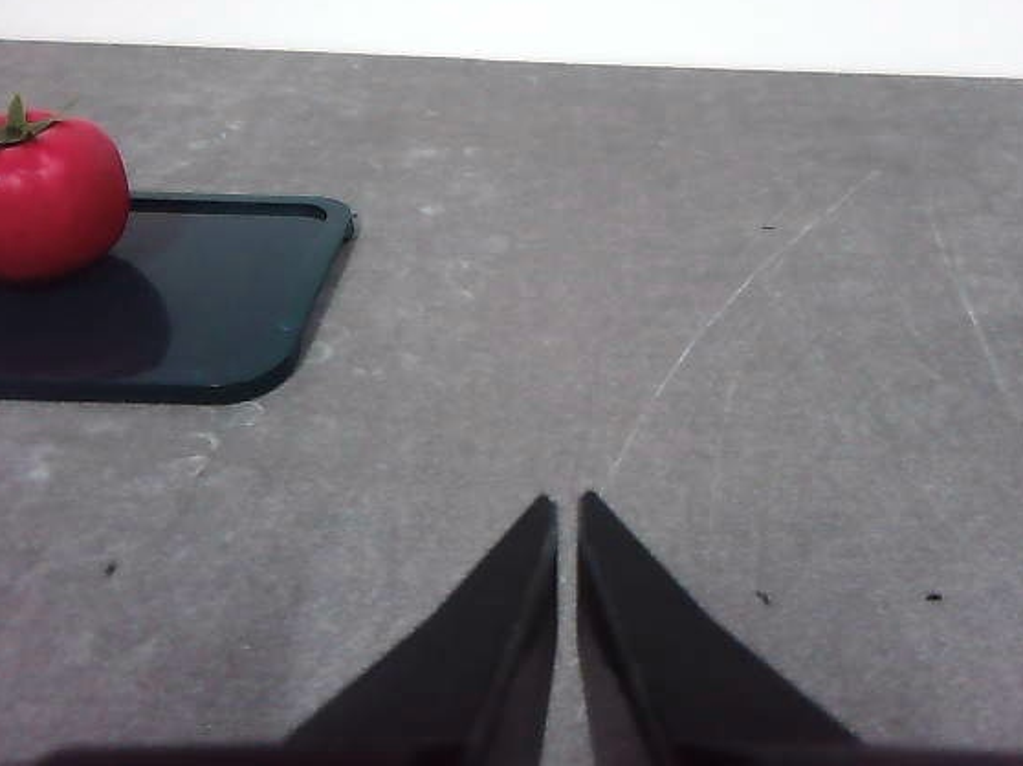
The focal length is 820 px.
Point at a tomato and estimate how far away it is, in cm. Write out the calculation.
Pixel: (44, 187)
Edge pixels: (45, 112), (45, 279)
Size in the image = 279 - 112 = 167 px
True size ~ 7.2 cm
Depth = focal length * true size / size in the image = 820 * 7.2 / 167 = 35.4 cm
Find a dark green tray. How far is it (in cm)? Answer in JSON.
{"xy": [195, 308], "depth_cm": 35.5}
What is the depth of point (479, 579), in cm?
9.5
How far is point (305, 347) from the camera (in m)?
0.344
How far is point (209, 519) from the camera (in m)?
0.266
